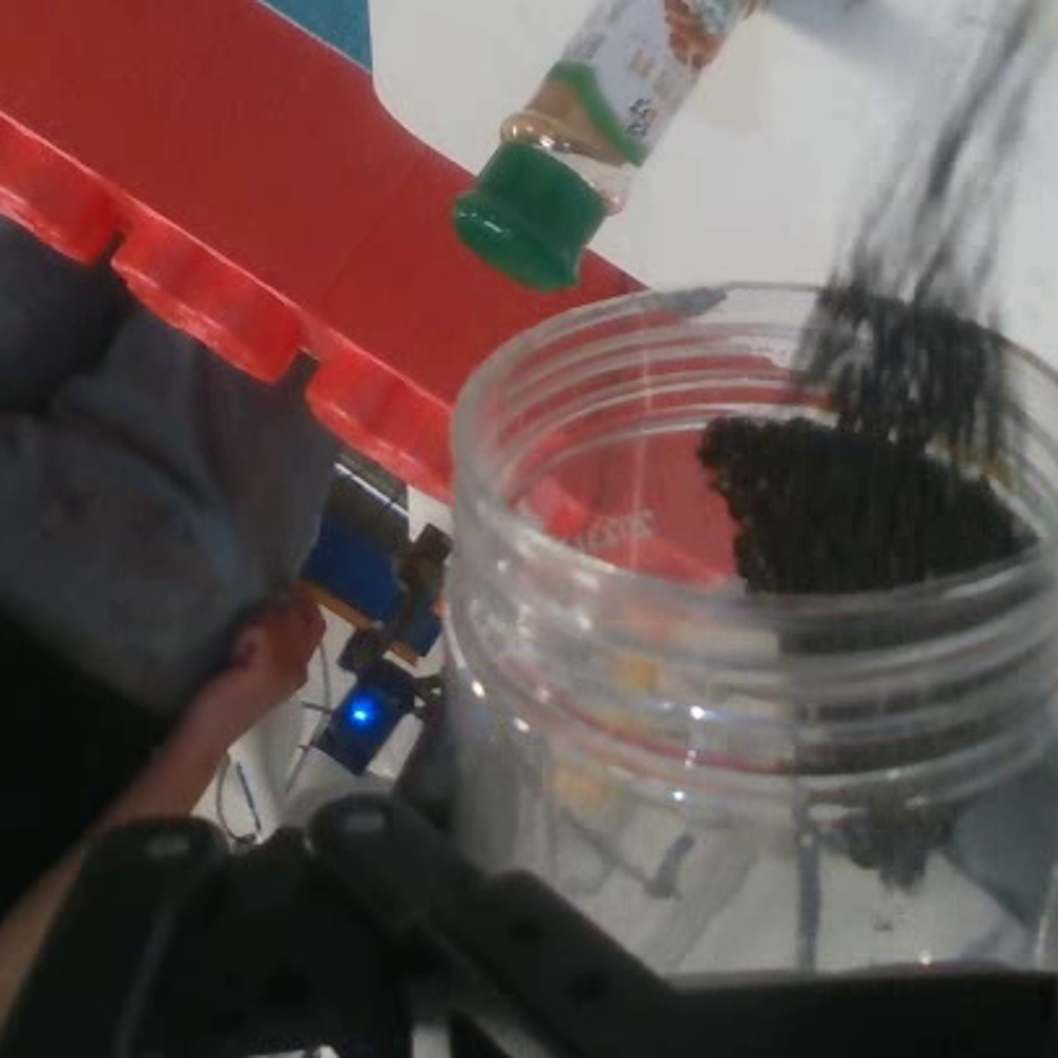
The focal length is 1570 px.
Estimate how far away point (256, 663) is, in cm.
113.4
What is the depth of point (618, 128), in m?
0.392
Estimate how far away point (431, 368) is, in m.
0.930
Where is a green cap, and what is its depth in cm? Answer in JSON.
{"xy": [532, 212], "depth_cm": 38.7}
